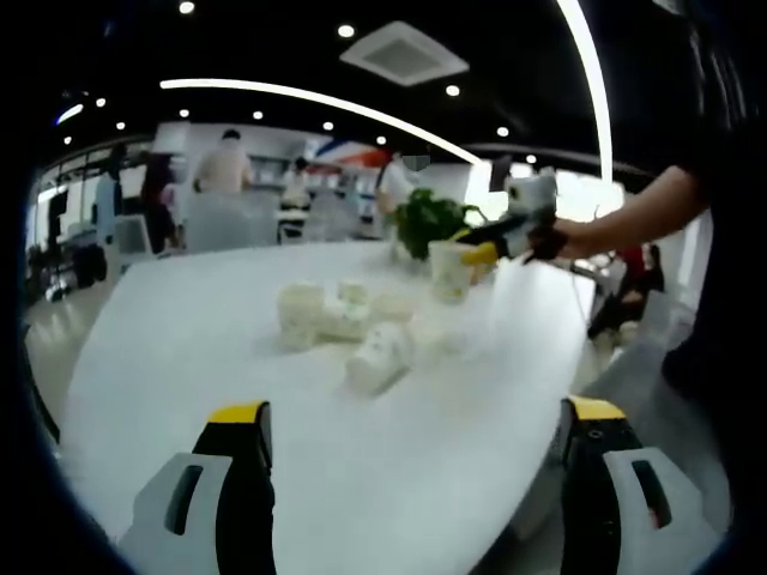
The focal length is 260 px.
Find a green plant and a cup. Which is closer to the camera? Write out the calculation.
Green plant: at (424, 221), depth ≈ 78.9 cm
Cup: at (451, 276), depth ≈ 34.9 cm
Compare the depths: 34.9 < 78.9
Closer: cup
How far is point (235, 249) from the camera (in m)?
0.91
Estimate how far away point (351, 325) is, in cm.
40.1
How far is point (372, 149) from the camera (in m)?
5.14
